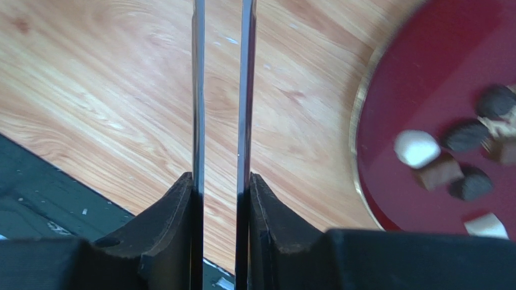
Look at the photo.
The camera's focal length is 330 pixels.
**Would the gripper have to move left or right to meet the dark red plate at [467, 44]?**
right

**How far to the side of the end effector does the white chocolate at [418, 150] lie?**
right by 17.5 centimetres

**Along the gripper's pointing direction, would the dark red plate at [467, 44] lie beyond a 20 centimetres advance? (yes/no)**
no

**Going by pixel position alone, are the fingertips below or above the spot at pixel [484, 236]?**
above

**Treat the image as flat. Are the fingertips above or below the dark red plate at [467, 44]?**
below

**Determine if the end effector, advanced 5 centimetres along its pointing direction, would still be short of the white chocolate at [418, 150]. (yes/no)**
yes

